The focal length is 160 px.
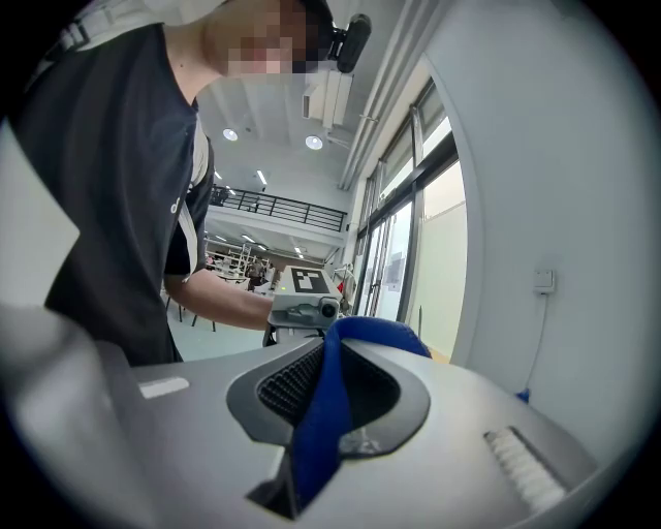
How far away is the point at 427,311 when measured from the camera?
1.209 metres

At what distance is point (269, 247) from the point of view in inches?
261.88

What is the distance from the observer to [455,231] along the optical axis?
1059 millimetres

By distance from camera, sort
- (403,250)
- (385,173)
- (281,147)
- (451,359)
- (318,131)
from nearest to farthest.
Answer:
(451,359) → (403,250) → (385,173) → (318,131) → (281,147)

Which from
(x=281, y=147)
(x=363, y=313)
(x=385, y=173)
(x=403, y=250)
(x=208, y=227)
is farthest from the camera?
(x=208, y=227)

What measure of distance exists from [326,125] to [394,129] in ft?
6.054

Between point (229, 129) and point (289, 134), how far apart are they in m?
1.902

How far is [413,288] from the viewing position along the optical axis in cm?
147.1

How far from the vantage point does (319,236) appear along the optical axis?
5.144m

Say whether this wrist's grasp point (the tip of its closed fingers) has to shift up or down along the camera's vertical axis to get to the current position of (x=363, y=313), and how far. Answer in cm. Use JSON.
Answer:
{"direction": "down", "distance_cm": 86.4}

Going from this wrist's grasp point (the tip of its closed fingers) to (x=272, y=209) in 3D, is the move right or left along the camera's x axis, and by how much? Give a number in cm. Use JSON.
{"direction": "left", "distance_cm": 209.6}

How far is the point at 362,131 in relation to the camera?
122.21 inches

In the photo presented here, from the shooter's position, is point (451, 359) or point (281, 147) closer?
point (451, 359)

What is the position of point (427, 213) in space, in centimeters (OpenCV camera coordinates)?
(101.4, -52.3, 150.4)

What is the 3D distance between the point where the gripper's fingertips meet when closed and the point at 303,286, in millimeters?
108

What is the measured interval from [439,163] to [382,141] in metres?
2.450

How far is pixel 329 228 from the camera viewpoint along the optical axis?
5261 millimetres

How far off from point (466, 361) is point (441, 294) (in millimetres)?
696

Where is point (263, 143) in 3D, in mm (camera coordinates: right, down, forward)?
(-2335, -4001, 4272)

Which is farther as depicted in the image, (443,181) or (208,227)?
(208,227)

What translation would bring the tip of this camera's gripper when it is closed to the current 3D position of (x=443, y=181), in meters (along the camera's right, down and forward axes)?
(1.117, -0.862, 1.172)

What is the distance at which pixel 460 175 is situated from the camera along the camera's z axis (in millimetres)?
1053

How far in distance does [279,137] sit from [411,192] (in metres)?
4.572

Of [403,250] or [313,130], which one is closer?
[403,250]

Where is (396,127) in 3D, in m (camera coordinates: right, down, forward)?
(1.298, -2.770, 2.510)

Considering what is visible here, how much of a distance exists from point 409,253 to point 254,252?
6298mm

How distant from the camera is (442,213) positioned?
1.251 m
